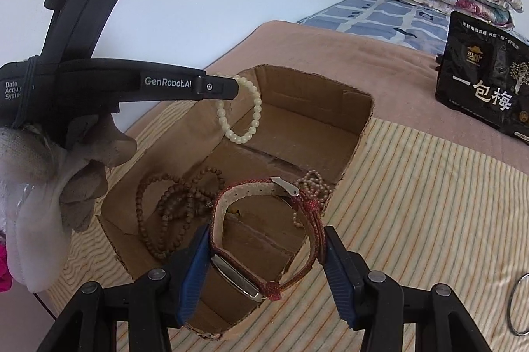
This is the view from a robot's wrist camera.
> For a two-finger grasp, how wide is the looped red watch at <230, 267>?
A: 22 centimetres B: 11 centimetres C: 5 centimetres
C
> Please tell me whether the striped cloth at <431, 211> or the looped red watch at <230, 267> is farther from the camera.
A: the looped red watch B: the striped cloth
B
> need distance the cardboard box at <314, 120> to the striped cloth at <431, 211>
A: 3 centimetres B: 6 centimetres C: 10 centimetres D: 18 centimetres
D
